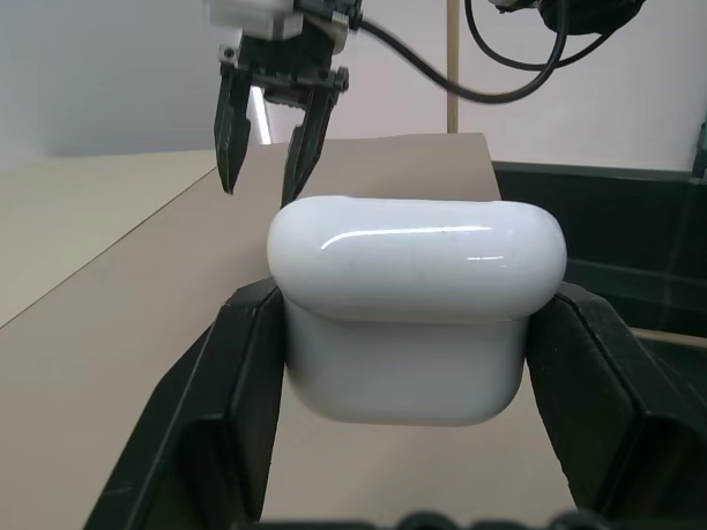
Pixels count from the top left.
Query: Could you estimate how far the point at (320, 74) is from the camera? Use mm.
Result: 254 mm
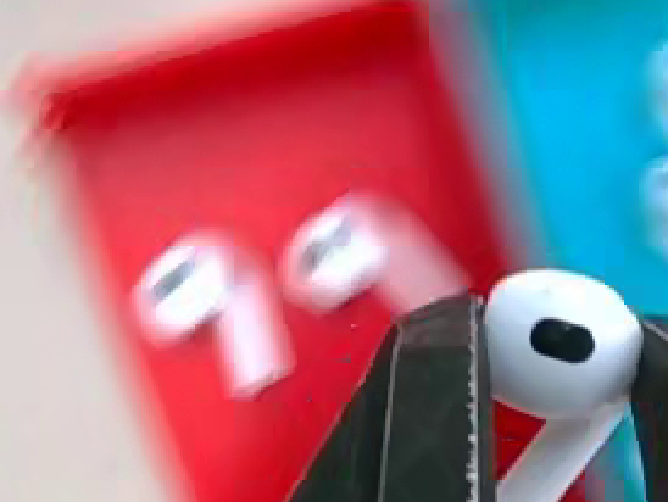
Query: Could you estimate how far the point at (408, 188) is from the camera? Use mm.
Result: 188 mm
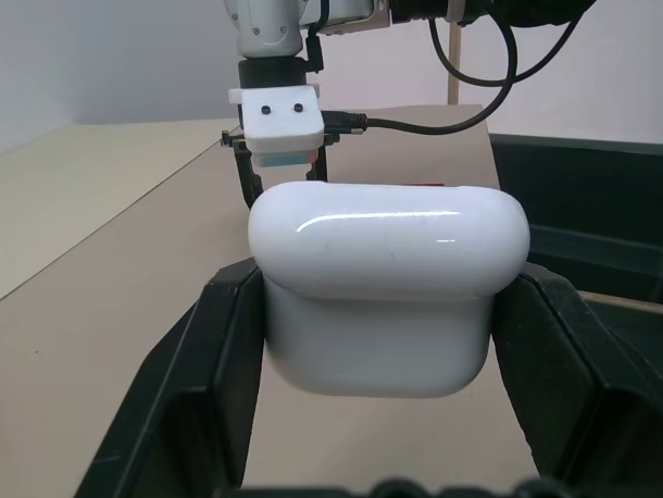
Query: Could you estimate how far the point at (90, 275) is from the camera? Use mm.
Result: 336 mm
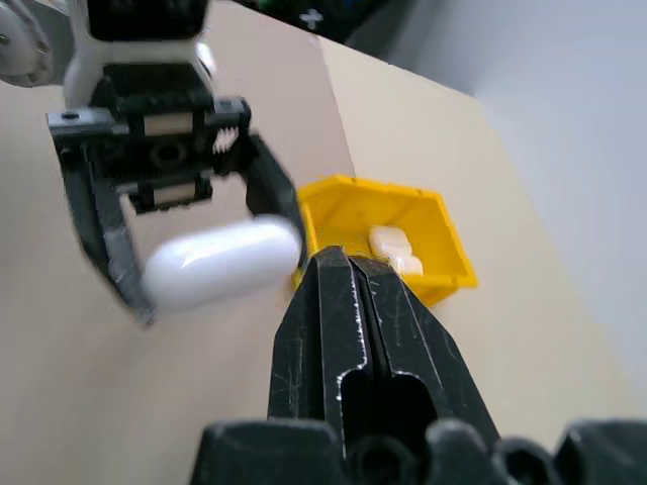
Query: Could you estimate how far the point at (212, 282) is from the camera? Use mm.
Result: 117 mm
